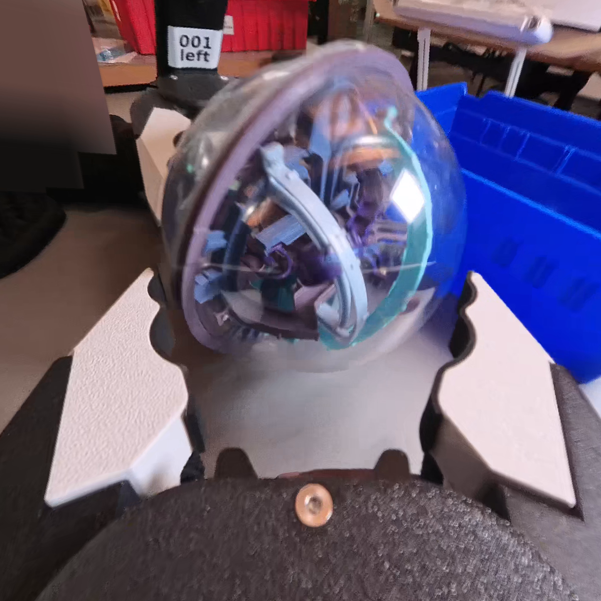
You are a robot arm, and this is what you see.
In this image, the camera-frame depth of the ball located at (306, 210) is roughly 10 cm.
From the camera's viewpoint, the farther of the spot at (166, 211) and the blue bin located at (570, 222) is the blue bin located at (570, 222).
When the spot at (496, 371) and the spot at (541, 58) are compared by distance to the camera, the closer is the spot at (496, 371).
